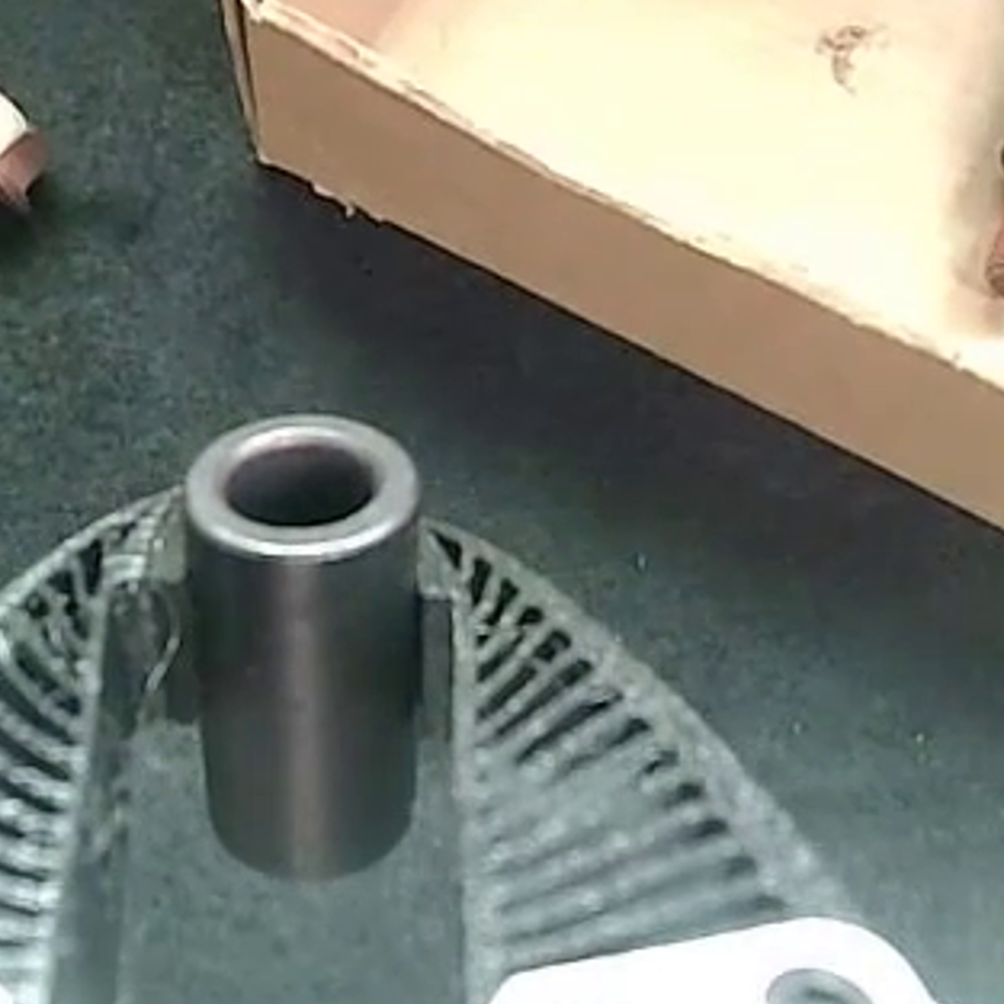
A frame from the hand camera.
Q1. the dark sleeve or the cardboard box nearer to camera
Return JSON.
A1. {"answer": "dark sleeve"}

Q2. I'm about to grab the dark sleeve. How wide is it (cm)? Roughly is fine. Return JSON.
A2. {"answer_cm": 2}

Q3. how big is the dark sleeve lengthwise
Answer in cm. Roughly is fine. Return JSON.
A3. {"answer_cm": 4}

